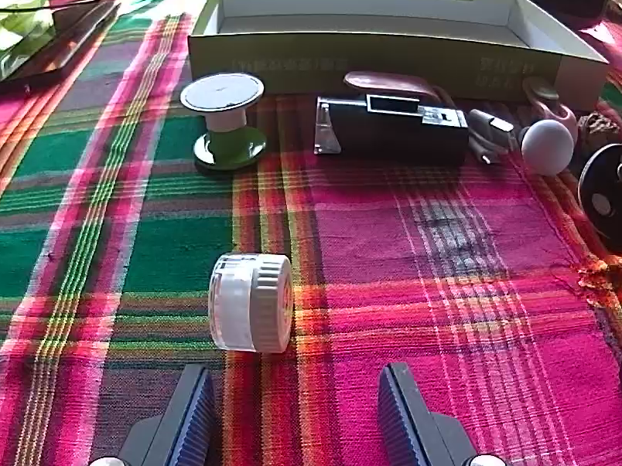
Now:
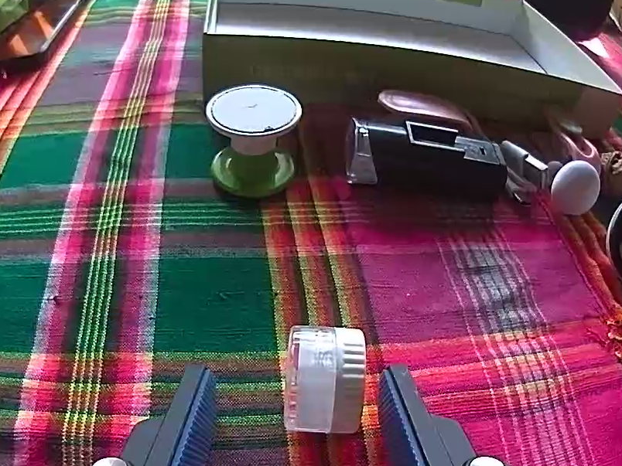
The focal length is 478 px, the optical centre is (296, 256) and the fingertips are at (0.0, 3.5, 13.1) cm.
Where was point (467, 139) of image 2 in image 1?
[431, 108]
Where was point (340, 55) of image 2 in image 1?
[315, 45]
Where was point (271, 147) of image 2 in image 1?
[241, 124]
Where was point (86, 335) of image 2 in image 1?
[69, 281]
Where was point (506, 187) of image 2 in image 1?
[472, 149]
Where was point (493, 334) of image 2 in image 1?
[445, 278]
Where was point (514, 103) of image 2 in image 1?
[496, 81]
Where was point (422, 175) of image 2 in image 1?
[386, 143]
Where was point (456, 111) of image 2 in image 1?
[426, 86]
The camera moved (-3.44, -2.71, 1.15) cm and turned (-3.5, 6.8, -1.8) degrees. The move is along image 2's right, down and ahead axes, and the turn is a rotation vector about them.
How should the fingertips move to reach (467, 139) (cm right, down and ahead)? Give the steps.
Same point in image 1: (431, 108)
Lens distortion: noticeable, but triangulation still works here
With the camera's turn undone = (431, 108) rotated by (3.5, -6.8, 1.8) degrees = (379, 83)
Disparity in x = 379 - 467 = -88 px
Pixels from centre = 379 - 296 = 83 px
Depth = (focal length * move right - pixels from centre * move ahead) / disparity = (478 * (-3.44) - 83 * 1.15) / (-88) = (-1644.32 - 95.45) / (-88) = -1739.77 / (-88) = 19.8 cm
Right of the camera: about 7.6 cm
Down from the camera: about -5.2 cm
From the fingertips = (right, down, depth) - fingertips = (7.6, -5.2, 19.8) - (0.0, 3.5, 13.1) = (7.6, -8.7, 6.7) cm
Would closing now pinch that exact spot? no
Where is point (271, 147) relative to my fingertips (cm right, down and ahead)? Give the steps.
Same point in image 1: (241, 124)
Lens distortion: small
With the camera's turn undone = (241, 124) rotated by (3.5, -6.8, 1.8) degrees = (186, 86)
Disparity in x = 186 - 271 = -85 px
Pixels from centre = 186 - 296 = -110 px
Depth = (focal length * move right - pixels from centre * move ahead) / disparity = (478 * (-3.44) - (-110) * 1.15) / (-85) = (-1644.32 - (-126.5)) / (-85) = -1517.82 / (-85) = 17.9 cm
Right of the camera = (x - centre x) * depth / focal length = (271 - 296) * 17.9 / 478 = -0.9 cm
Down from the camera = (y - centre y) * depth / focal length = (147 - 256) * 17.9 / 478 = -4.1 cm
From the fingertips = (right, down, depth) - fingertips = (-0.9, -4.1, 17.9) - (0.0, 3.5, 13.1) = (-0.9, -7.6, 4.8) cm
Would closing now pinch that exact spot? no
